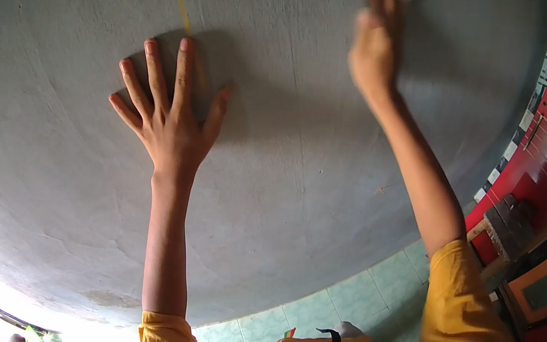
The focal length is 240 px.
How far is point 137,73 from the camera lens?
0.22 meters

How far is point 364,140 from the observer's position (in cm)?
43.8

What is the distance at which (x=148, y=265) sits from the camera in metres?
0.29

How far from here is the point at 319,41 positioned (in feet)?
0.88

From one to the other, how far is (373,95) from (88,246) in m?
0.63

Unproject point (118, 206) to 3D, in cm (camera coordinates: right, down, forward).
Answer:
(-27.5, 6.3, 34.9)

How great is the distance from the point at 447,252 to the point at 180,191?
14.30 inches

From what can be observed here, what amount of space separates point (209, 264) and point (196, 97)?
0.49 metres

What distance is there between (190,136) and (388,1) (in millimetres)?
316

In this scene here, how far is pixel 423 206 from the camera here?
28.7 centimetres

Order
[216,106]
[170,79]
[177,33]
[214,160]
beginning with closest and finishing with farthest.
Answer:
[177,33]
[170,79]
[216,106]
[214,160]

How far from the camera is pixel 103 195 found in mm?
321

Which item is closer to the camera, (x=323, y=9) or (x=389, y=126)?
(x=323, y=9)

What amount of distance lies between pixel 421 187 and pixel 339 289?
4.062 ft

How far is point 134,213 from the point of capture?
37.8cm

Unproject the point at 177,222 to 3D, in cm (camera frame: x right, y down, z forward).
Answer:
(-12.6, 6.9, 28.8)

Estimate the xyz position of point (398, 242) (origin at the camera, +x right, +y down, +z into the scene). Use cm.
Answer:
(72.0, 41.8, 118.3)

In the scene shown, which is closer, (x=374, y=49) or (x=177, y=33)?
(x=177, y=33)

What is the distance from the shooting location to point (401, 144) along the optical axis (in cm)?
29.2

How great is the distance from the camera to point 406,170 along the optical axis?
0.30 m

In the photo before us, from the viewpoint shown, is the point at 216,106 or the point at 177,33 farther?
the point at 216,106

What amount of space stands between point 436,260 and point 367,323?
1.20 metres

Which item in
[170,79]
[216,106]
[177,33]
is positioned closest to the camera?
[177,33]
